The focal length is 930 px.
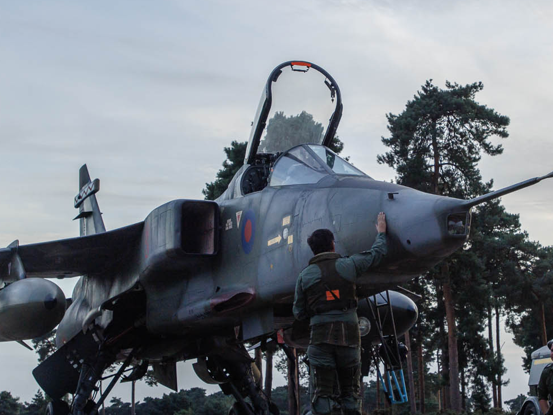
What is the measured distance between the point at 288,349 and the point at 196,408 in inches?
2423

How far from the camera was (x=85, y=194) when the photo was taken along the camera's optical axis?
19809 millimetres

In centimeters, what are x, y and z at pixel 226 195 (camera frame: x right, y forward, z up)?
(-69, 1285, 16)

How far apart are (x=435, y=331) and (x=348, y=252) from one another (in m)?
39.5

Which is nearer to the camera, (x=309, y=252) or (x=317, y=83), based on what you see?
(x=309, y=252)

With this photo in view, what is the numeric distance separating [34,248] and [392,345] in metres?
6.48

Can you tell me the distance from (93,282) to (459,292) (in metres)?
29.4

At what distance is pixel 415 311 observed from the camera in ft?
40.6

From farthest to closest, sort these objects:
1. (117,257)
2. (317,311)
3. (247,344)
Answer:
(117,257)
(247,344)
(317,311)

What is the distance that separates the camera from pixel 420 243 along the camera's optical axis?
8832 mm

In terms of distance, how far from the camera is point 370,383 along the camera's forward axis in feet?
90.6

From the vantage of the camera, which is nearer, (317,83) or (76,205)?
(317,83)

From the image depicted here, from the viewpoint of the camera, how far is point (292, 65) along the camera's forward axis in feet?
42.7

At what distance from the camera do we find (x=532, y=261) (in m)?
48.1

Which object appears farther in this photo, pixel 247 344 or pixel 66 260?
pixel 66 260

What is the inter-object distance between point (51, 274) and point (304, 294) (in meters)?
8.40

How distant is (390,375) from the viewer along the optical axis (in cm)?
993

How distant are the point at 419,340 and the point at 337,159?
3847 centimetres

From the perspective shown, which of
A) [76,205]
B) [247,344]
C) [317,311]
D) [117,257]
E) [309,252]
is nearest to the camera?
[317,311]

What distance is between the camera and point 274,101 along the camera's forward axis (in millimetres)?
12881

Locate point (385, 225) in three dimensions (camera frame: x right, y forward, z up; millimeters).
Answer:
(1067, 9038, -174)

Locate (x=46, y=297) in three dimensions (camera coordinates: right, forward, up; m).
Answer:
(-3.43, 14.12, -1.34)

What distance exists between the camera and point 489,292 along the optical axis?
42361 millimetres
